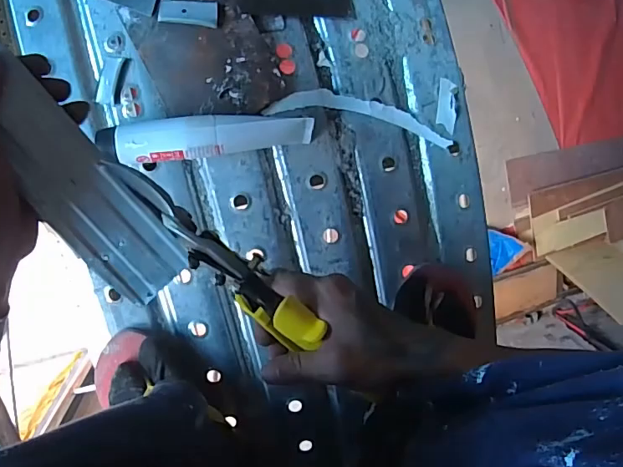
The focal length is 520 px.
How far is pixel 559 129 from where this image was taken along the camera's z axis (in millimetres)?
3198

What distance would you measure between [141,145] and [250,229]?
0.122 metres

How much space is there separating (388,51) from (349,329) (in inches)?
10.42

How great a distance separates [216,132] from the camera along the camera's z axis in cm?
40.1

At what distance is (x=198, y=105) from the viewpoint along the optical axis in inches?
16.72

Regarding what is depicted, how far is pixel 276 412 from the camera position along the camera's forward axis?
0.489m

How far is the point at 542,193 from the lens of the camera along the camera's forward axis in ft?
10.617

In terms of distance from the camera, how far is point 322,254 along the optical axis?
1.536 ft

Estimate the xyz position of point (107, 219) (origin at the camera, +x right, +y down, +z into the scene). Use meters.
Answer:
(-0.113, -0.010, 0.272)

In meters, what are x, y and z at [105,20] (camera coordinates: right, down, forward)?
(-0.173, -0.194, 0.400)

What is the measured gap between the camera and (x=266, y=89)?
16.95 inches

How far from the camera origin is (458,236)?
492 millimetres

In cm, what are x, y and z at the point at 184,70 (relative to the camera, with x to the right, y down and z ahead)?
(-10.5, -14.3, 41.7)

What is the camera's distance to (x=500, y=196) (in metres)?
3.199
